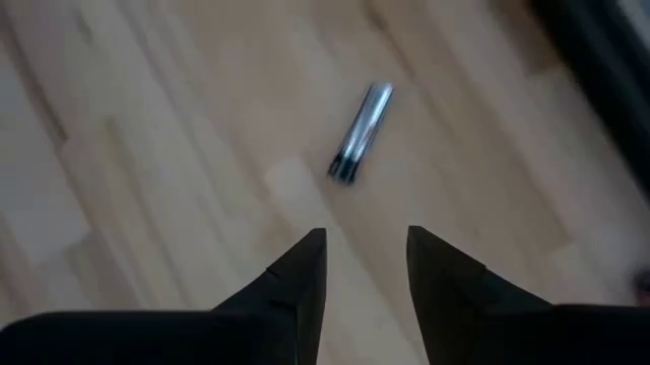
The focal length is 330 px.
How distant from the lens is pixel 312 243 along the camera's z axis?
9.1cm

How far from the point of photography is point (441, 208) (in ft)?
0.522

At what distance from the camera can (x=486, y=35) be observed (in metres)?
0.158

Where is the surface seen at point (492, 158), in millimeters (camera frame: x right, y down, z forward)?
(79, -13, 157)

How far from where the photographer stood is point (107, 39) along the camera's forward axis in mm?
176

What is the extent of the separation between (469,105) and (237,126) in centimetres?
11.5

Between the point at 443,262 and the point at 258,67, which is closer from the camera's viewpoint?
the point at 443,262

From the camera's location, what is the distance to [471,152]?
15.8 centimetres

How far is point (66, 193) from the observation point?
0.177 metres

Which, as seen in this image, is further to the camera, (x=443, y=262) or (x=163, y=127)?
(x=163, y=127)

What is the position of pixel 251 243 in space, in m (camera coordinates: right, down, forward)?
(-0.038, 0.030, 0.167)

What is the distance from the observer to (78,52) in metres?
0.177

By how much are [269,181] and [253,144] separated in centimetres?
2.1

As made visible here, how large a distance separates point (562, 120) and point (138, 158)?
21.2 cm

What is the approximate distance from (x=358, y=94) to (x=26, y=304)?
0.210 m

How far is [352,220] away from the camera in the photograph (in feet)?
0.534
